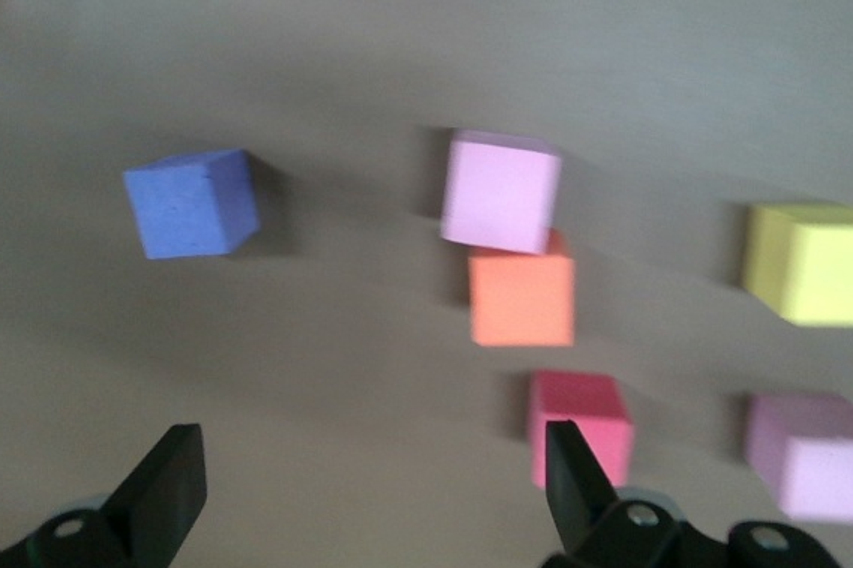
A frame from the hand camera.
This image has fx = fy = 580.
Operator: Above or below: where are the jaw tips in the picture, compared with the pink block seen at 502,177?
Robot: The jaw tips appear below the pink block seen at 502,177 in the picture.
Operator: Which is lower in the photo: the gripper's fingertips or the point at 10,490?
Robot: In the photo, the point at 10,490 appears lower than the gripper's fingertips.
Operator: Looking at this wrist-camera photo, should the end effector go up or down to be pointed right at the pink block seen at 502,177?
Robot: It has to go up to point at the pink block seen at 502,177.
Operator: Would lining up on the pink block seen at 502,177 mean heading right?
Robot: yes
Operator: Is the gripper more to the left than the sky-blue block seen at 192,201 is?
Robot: no
